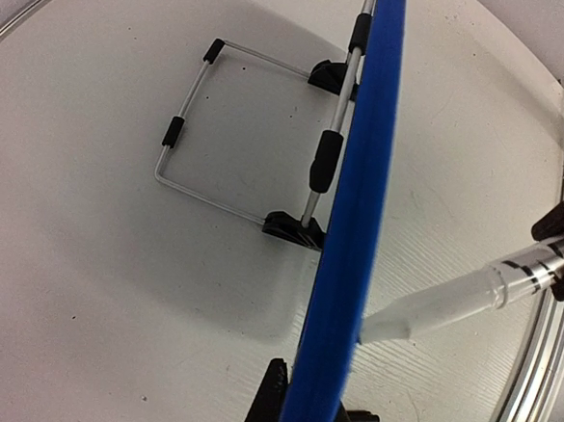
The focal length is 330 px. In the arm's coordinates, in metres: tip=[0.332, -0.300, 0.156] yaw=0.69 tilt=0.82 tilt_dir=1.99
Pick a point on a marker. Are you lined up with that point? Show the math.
Marker: pixel (443, 305)
Spot straight below the gripper: (246, 334)
Gap right in the image ≈ 0.013 m
Gap up in the image ≈ 0.018 m
Image right, in the arm's axes = (cos(yaw), sin(yaw)) = (cos(0.69), sin(0.69)) = (0.771, 0.637)
Image up, in the arm's axes = (-sin(yaw), cos(yaw)) = (-0.637, 0.771)
Move = gap right × image right + gap up × image up = 0.013 × (0.771, 0.637) + 0.018 × (-0.637, 0.771) = (-0.001, 0.022) m
New position = tip + move = (0.332, -0.300) + (-0.001, 0.022) = (0.331, -0.278) m
Distance to move = √((-0.001)² + 0.022²) = 0.022 m
Lined up (within 0.02 m)? 0.022 ≥ 0.02, so no
